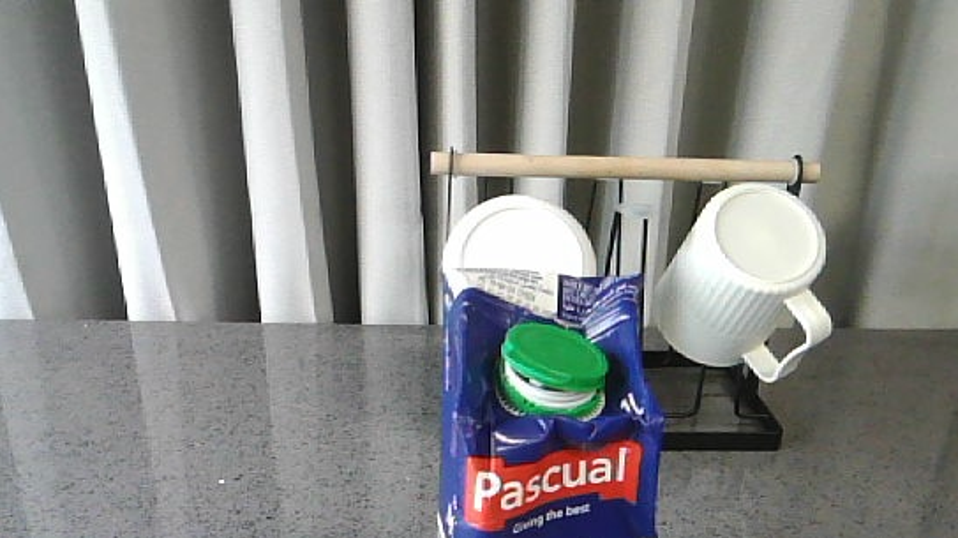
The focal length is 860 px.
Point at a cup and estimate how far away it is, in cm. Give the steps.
Position in the image: (748, 260)
Edges: (709, 364), (806, 206)
Span in pixels = sqrt((806 - 709)^2 + (364 - 206)^2) = 185 px
True span ≈ 11.5 cm
Distance = focal length * true span / span in pixels = 860 * 11.5 / 185 = 53.5 cm
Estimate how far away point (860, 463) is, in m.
0.569
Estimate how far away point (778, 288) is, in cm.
48.4
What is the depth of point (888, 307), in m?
0.786
